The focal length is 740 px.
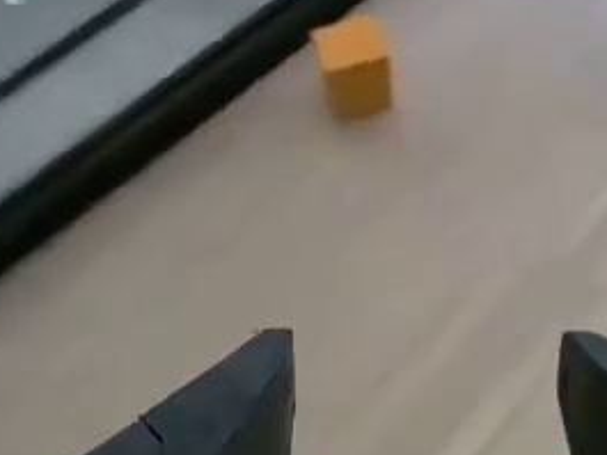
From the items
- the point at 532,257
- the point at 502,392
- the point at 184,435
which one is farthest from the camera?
the point at 532,257

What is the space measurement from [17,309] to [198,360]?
8.5 centimetres

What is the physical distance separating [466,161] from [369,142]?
0.044m

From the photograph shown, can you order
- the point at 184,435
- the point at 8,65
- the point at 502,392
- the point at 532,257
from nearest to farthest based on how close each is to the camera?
the point at 184,435, the point at 502,392, the point at 532,257, the point at 8,65

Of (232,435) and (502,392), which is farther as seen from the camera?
(502,392)

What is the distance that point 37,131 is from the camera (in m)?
1.522

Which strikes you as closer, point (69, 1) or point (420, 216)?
point (420, 216)

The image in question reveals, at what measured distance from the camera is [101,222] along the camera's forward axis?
0.335m

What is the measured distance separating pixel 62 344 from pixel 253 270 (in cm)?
8.1

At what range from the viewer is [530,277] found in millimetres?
283

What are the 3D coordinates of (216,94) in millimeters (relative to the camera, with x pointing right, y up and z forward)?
(-42, 65, 365)

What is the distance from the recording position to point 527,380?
26.0cm

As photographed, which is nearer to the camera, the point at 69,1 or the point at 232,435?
the point at 232,435

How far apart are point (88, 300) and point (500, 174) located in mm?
181

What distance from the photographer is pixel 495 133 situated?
1.078 feet

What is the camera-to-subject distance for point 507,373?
0.262 meters

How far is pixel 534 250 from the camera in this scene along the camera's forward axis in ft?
0.952

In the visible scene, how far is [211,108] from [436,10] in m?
0.127

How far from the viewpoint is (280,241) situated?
1.026 ft

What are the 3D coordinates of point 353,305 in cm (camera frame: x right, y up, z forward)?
(2.0, -3.1, 28.9)

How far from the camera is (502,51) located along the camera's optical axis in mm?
358

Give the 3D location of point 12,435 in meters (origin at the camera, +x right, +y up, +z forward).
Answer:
(-0.109, -0.078, 0.281)

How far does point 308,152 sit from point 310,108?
27mm
